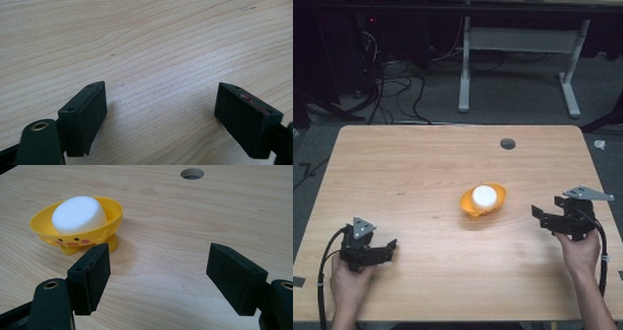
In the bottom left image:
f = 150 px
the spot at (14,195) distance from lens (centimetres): 36.6
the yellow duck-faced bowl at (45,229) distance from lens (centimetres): 20.6
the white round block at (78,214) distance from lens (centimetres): 18.2
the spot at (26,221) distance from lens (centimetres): 29.5
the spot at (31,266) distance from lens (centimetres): 22.5
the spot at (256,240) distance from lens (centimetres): 20.5
